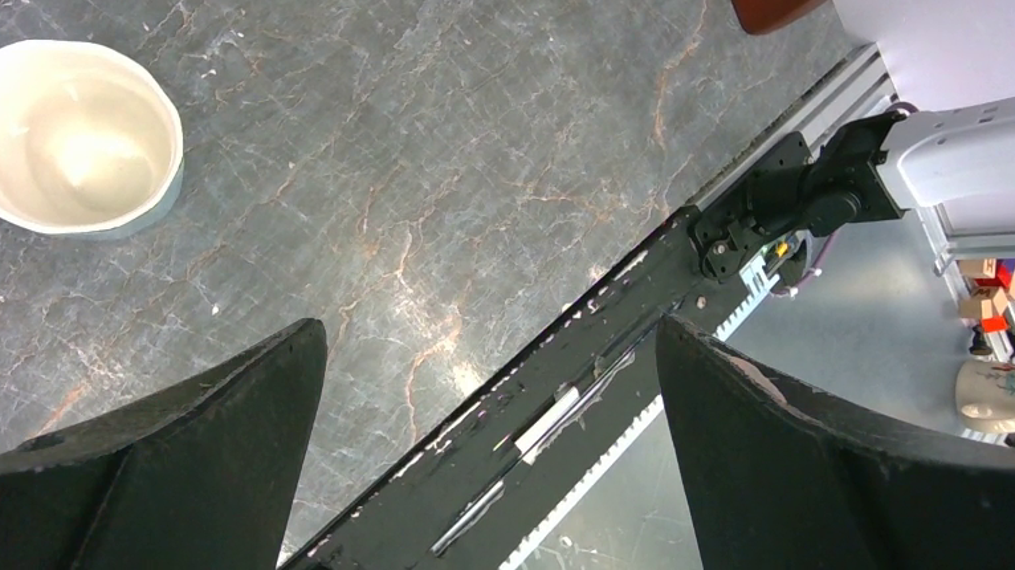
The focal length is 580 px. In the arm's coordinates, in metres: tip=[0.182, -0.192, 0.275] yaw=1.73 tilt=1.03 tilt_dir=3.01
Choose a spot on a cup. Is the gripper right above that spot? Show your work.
Cup: at (61, 133)
Where the gripper would land: (318, 310)
Offset right in the picture ≈ -0.143 m
Offset up in the picture ≈ 0.098 m
Picture right, in the arm's axes = (cos(yaw), sin(yaw)) = (cos(1.73), sin(1.73)) = (-0.159, 0.987)
Picture up, in the arm's axes = (-sin(yaw), cos(yaw)) = (-0.987, -0.159)
Move = offset right × picture right + offset up × picture up = -0.143 × (-0.159, 0.987) + 0.098 × (-0.987, -0.159) = (-0.074, -0.157) m
New position = tip + move = (0.182, -0.192) + (-0.074, -0.157) = (0.108, -0.349) m
Length of the move = √((-0.074)² + (-0.157)²) = 0.174 m
Lined up (within 0.02 m)? 0.174 ≥ 0.02, so no
